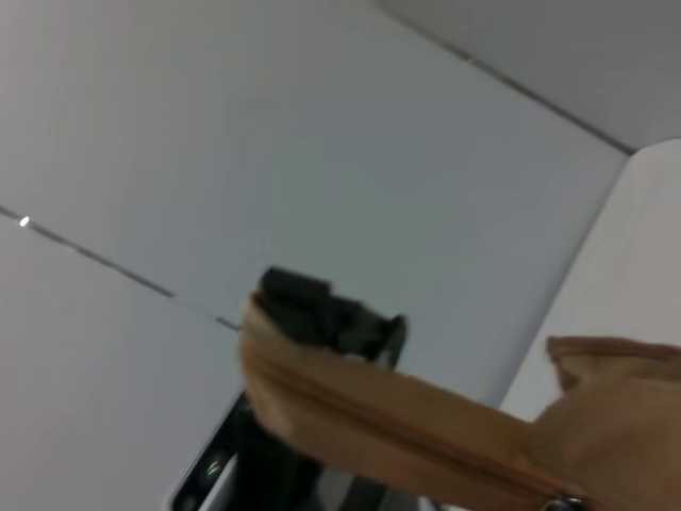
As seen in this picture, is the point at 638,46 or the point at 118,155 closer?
the point at 638,46

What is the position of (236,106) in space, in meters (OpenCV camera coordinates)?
(-0.130, -0.176, 0.757)

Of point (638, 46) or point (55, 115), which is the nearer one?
point (638, 46)

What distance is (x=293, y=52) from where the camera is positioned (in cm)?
75.9

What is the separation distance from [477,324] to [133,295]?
1.365ft

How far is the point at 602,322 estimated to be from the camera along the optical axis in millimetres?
672

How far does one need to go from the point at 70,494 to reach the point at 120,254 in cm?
28.8

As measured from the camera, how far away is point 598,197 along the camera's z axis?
806 mm

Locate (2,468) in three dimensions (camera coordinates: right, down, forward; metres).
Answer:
(-0.400, 0.246, 0.754)

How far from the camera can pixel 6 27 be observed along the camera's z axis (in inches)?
28.76

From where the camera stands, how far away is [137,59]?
2.441 feet

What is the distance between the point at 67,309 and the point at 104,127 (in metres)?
0.21

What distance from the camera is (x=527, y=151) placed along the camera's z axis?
0.79 m

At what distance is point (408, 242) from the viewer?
0.79 meters

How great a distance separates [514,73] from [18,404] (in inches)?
27.34

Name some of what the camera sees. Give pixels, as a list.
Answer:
- zipper [403, 430]

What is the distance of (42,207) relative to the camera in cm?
74.5
